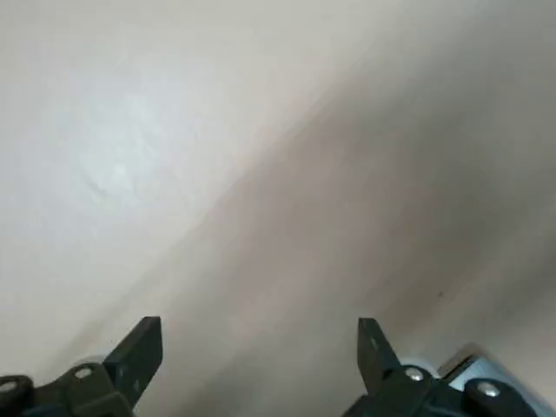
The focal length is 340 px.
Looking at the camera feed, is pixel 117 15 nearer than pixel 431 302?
Yes

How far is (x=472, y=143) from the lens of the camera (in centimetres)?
32.0

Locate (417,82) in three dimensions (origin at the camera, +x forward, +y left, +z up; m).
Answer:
(0.303, -0.125, 0.118)

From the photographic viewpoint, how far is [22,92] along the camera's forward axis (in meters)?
0.290

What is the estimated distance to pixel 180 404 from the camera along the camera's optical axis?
0.383 m

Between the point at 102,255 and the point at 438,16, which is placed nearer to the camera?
the point at 438,16

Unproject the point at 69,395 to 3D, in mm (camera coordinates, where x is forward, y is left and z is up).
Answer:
(87, 55, -47)

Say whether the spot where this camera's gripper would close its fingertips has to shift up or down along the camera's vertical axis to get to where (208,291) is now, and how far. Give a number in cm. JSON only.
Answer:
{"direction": "down", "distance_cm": 3.0}

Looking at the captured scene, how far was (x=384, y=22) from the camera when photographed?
289 millimetres

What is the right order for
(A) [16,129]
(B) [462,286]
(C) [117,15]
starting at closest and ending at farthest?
(C) [117,15] < (A) [16,129] < (B) [462,286]

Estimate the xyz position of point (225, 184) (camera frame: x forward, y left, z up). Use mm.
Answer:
(319, 51, 27)

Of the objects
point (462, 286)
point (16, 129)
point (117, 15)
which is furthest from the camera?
point (462, 286)

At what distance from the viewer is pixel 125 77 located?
29.1 centimetres

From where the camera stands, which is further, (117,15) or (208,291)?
(208,291)

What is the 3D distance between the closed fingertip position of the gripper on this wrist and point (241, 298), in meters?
0.201

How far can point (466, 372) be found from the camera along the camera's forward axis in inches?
14.84

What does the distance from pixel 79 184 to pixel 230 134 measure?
150 mm

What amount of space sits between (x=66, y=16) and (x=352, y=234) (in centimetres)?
31.5

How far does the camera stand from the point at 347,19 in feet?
0.941

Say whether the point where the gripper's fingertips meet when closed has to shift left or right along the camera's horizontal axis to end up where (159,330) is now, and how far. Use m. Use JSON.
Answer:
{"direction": "left", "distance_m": 0.043}

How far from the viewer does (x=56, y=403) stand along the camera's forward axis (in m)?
0.090

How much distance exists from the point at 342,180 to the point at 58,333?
33.5 centimetres

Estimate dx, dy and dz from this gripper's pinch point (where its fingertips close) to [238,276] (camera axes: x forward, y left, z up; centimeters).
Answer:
(18.9, 3.4, -1.4)

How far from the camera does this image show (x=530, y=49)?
11.81 inches

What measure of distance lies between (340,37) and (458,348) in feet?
1.157

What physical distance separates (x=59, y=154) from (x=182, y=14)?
0.547ft

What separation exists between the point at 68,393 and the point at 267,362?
1.023 feet
